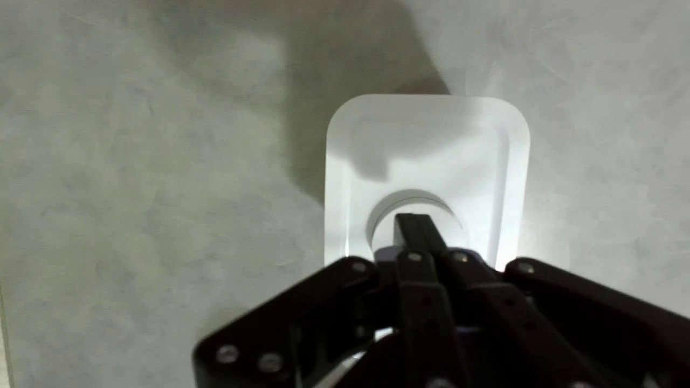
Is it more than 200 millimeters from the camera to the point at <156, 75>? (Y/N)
Y
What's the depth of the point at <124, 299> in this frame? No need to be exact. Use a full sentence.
Seen from the camera, the point at <124, 299> lies at a depth of 465 millimeters.
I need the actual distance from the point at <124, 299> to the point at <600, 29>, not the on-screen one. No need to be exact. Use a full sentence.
The segment joining the point at <124, 299> and the point at <600, 29> has a length of 556 millimeters.
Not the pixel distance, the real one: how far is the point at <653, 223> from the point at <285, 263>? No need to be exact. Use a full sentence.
distance from the point at <653, 223> to the point at <285, 263> is roughly 355 millimeters
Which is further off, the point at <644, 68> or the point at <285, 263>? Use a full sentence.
Measured from the camera, the farther of the point at <644, 68> and the point at <285, 263> is the point at <285, 263>.
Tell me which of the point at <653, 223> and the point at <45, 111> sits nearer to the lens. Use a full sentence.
From the camera's viewpoint, the closer of the point at <653, 223> and the point at <45, 111> is the point at <653, 223>.
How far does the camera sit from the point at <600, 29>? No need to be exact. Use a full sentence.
The point at <600, 29> has a depth from the camera of 330 millimeters.
